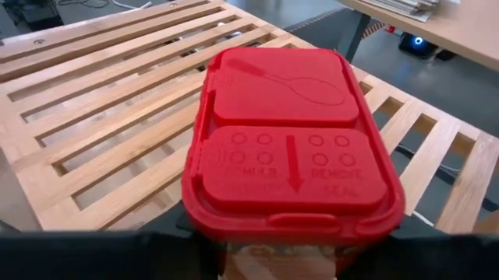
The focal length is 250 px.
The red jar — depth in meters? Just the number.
0.057
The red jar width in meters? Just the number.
0.049
